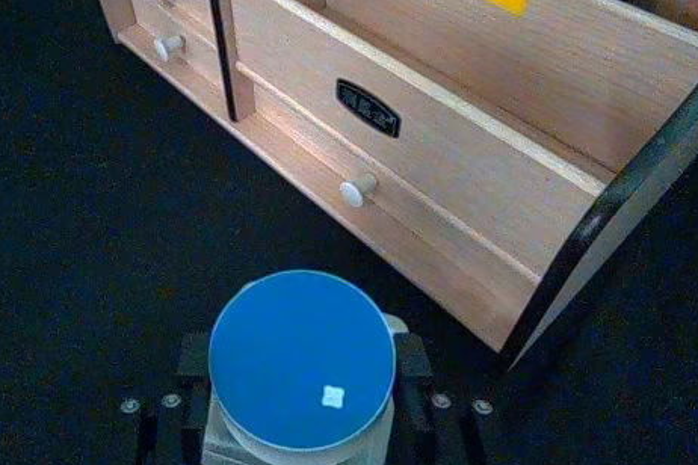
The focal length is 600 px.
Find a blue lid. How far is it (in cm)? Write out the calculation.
Position in the image: (302, 349)
Edge pixels: (210, 360), (395, 360)
Size in the image = 395 - 210 = 185 px
Physical size ≈ 4.6 cm
Distance from the camera = focal length · physical size / size in the image = 600 · 4.6 / 185 = 14.9 cm
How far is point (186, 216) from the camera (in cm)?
27.3
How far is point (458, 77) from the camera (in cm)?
25.2
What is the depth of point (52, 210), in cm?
27.9
